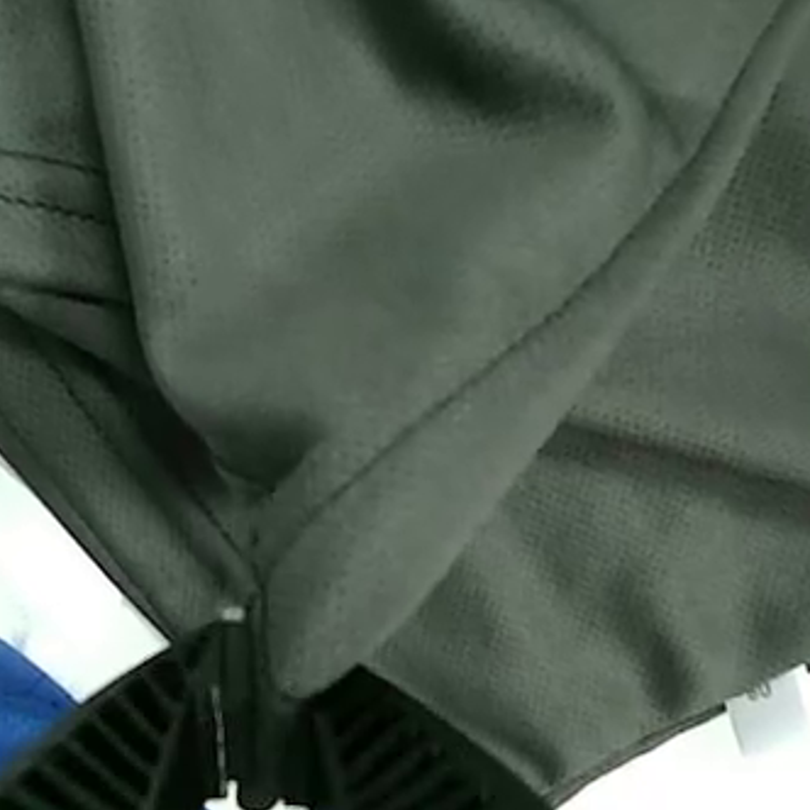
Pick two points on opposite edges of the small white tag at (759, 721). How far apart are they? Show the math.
Real size: about 1.4 cm
Opposite edges: (735, 733), (803, 701)
Size in the image = sqrt((803 - 735)^2 + (733 - 701)^2) = 75 px
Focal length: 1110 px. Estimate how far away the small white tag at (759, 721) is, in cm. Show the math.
Distance = focal length * real size / size in the image = 1110 * 1.4 / 75 = 20.7 cm
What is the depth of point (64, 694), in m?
0.189
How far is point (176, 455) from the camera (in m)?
0.174
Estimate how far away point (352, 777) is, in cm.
10.5
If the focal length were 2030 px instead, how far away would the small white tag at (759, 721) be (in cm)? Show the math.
Distance = focal length * real size / size in the image = 2030 * 1.4 / 75 = 37.9 cm
